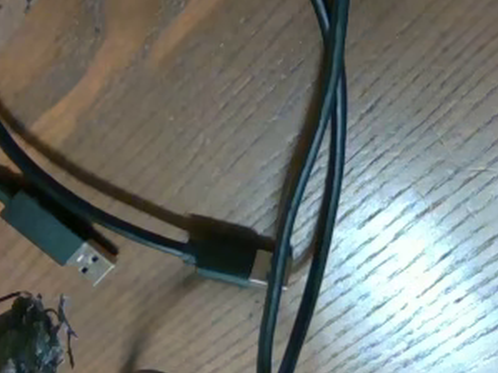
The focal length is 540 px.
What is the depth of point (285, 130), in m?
0.163
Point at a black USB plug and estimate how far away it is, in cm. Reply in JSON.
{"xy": [75, 252], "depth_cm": 17.8}
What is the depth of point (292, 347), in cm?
18.9
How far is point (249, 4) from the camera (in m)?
0.151
